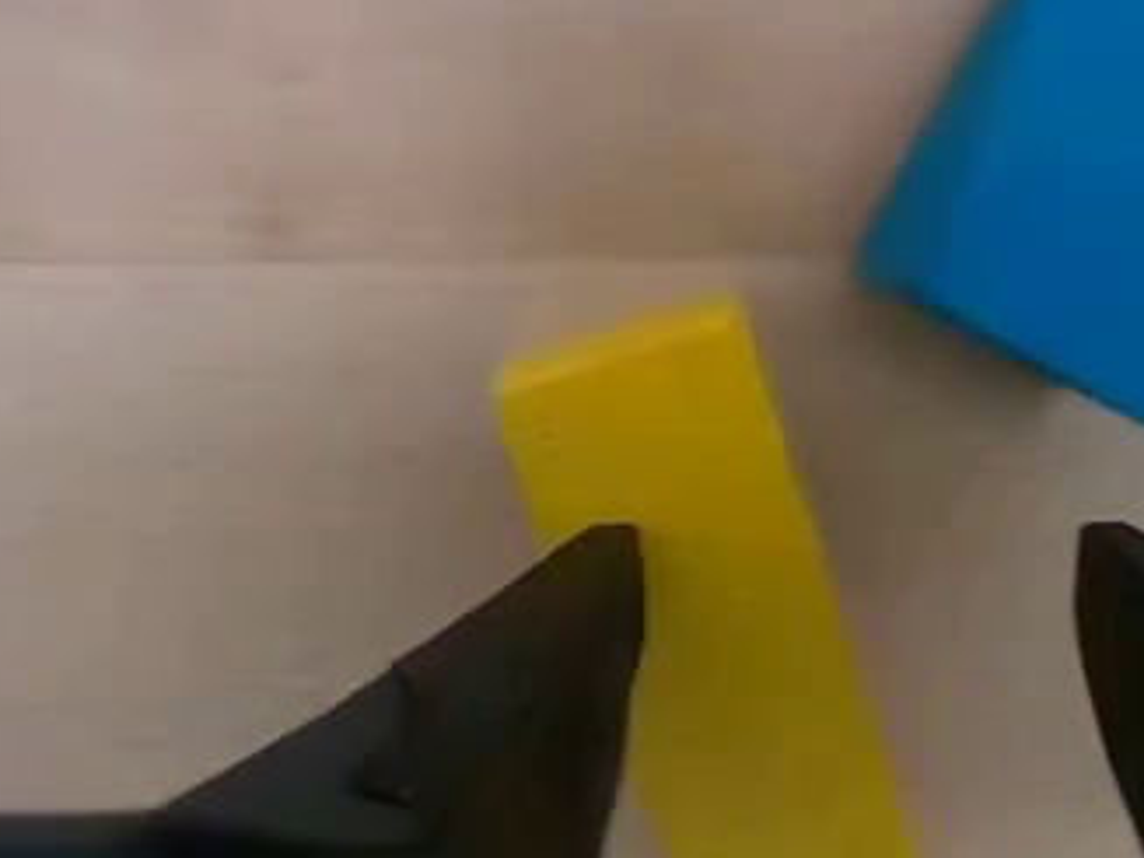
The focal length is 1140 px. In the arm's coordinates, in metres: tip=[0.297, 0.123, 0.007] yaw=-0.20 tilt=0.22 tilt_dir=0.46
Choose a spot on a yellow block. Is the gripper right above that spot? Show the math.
Yellow block: pixel (638, 414)
Going straight down, the gripper lands at: (842, 584)
Offset right in the image ≈ -0.019 m
Offset up in the image ≈ 0.018 m
Image right, in the arm's axes = (cos(yaw), sin(yaw)) = (cos(-0.20), sin(-0.20)) = (0.980, -0.199)
Image up, in the arm's axes = (-sin(yaw), cos(yaw)) = (0.199, 0.980)
Move = offset right × image right + offset up × image up = -0.019 × (0.980, -0.199) + 0.018 × (0.199, 0.980) = (-0.015, 0.021) m
Goal = tip + move = (0.297, 0.123) + (-0.015, 0.021) = (0.282, 0.144) m
Length of the move = √((-0.015)² + 0.021²) = 0.026 m
Lined up (within 0.02 m)? 0.026 ≥ 0.02, so no
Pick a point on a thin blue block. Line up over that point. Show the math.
Thin blue block: pixel (1072, 211)
Going straight down, the gripper lands at: (842, 584)
Offset right in the image ≈ 0.019 m
Offset up in the image ≈ 0.036 m
Image right, in the arm's axes = (cos(yaw), sin(yaw)) = (cos(-0.20), sin(-0.20)) = (0.980, -0.199)
Image up, in the arm's axes = (-sin(yaw), cos(yaw)) = (0.199, 0.980)
Move = offset right × image right + offset up × image up = 0.019 × (0.980, -0.199) + 0.036 × (0.199, 0.980) = (0.026, 0.031) m
Goal = tip + move = (0.297, 0.123) + (0.026, 0.031) = (0.323, 0.154) m
Length of the move = √(0.026² + 0.031²) = 0.040 m
Lined up before moving (within 0.02 m)? 0.040 ≥ 0.02, so no
